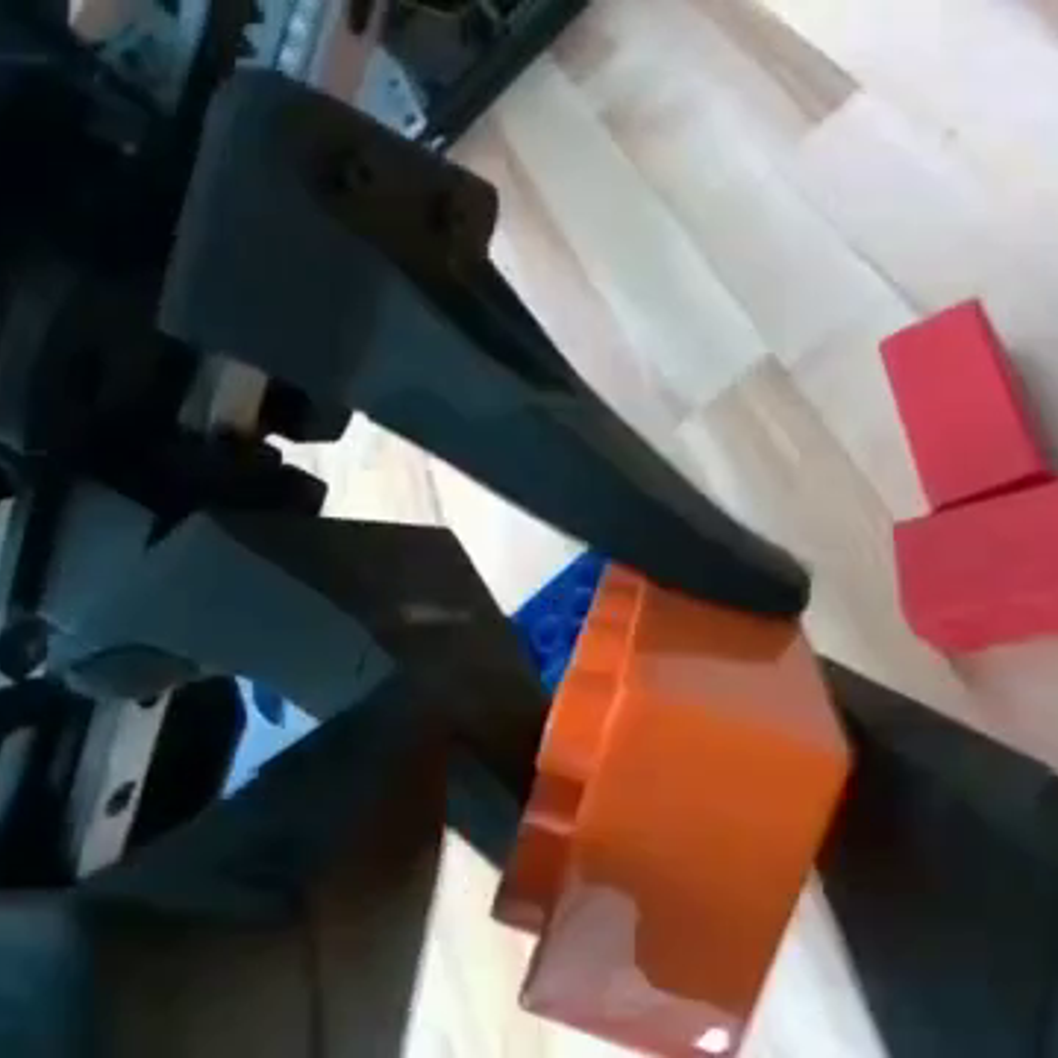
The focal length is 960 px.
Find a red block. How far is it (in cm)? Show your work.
Location: (1030, 562)
Opposite edges: (1023, 492), (1051, 633)
Apparent span = √((1051 − 1023)² + (633 − 492)²) = 144 px
Actual span ≈ 3.6 cm
Depth = focal length × actual span ÷ apparent span = 960 × 3.6 ÷ 144 = 24.0 cm
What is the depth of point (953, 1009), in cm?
7.2
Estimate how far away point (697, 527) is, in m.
0.105
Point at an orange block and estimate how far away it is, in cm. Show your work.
Location: (697, 750)
Opposite edges: (537, 776), (808, 866)
Apparent span = √((808 − 537)² + (866 − 776)²) = 286 px
Actual span ≈ 2.4 cm
Depth = focal length × actual span ÷ apparent span = 960 × 2.4 ÷ 286 = 8.1 cm
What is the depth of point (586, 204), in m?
0.457
